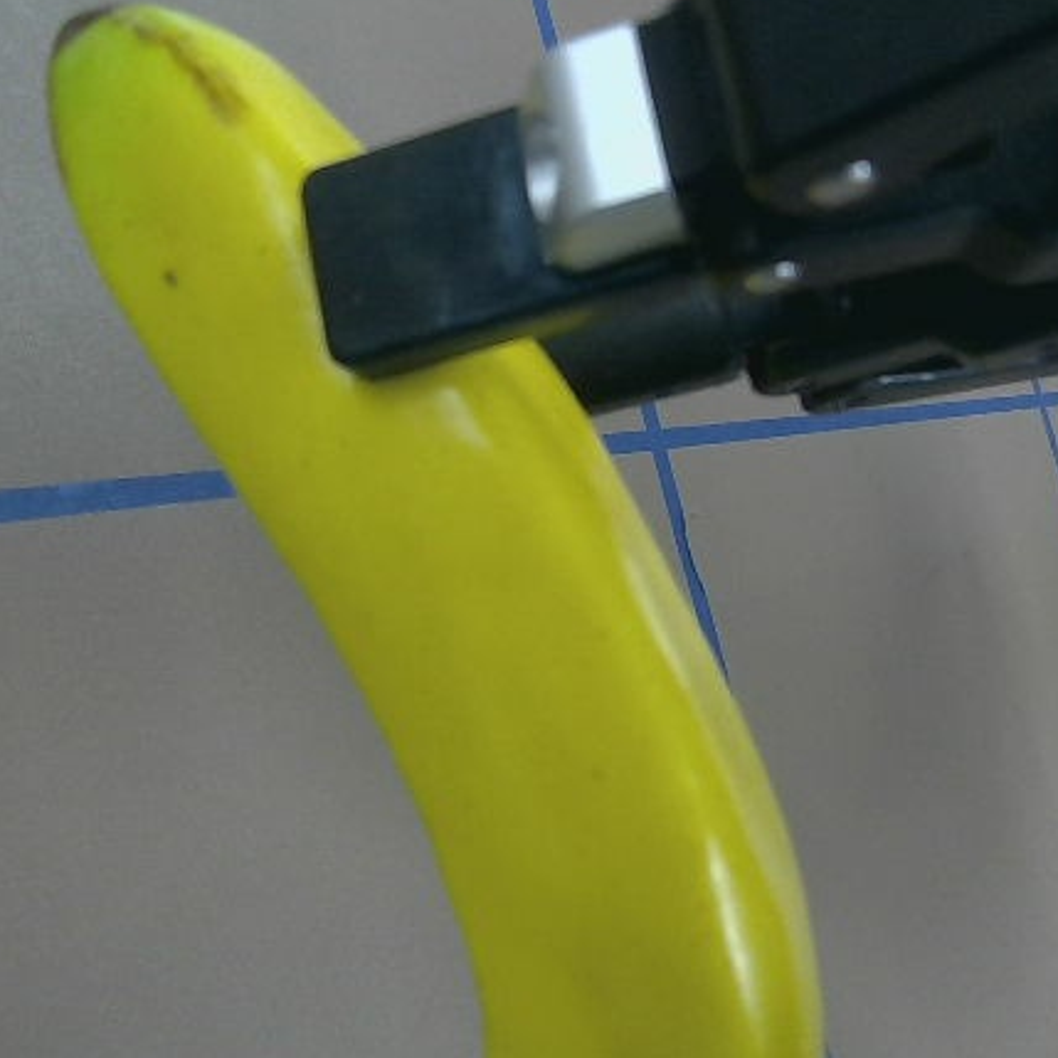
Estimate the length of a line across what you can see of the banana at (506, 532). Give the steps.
Actual span ≈ 3.7 cm
Endpoints: (324, 618), (618, 480)
Span in the image = √((618 - 324)² + (618 - 480)²) = 325 px
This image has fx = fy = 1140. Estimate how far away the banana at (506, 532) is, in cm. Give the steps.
Depth = focal length × actual span / span in the image = 1140 × 3.7 / 325 = 13.0 cm
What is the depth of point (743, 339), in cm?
13.2
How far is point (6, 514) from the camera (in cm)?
34.2
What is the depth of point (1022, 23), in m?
0.075
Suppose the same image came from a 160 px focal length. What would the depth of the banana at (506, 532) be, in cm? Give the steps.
Depth = focal length × actual span / span in the image = 160 × 3.7 / 325 = 1.8 cm
